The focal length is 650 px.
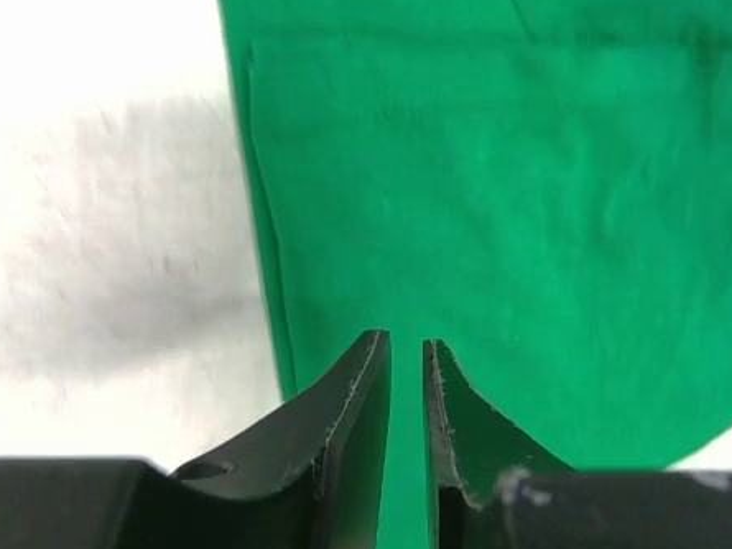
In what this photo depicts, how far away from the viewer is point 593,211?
259 millimetres

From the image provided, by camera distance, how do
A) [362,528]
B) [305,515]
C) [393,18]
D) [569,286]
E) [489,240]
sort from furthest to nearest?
[569,286] → [489,240] → [393,18] → [362,528] → [305,515]

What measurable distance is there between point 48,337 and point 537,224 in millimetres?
170

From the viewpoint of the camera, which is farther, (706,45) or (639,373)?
(639,373)

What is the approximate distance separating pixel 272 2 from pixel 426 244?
0.300ft

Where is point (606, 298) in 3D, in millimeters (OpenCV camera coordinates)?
(105, 10, 275)

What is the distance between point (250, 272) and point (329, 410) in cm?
11.3

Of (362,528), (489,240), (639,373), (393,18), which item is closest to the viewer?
(362,528)

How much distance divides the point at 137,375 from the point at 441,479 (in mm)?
146

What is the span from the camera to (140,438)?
20.1 cm

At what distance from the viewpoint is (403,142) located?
0.704ft

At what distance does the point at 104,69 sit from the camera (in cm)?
17.4

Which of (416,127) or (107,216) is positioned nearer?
(107,216)

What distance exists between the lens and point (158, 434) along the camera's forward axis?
0.668 feet

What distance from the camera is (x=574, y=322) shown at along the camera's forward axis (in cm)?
26.9

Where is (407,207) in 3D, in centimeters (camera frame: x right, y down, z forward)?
(1.4, -2.3, 22.1)

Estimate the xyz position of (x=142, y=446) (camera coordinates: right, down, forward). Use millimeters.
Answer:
(-67, 52, 202)

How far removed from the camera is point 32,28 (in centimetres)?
16.5

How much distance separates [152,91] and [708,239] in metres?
0.258

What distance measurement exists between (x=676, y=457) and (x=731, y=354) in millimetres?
65

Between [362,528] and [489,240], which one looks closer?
[362,528]

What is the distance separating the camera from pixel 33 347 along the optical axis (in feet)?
0.598

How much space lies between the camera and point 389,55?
206 millimetres
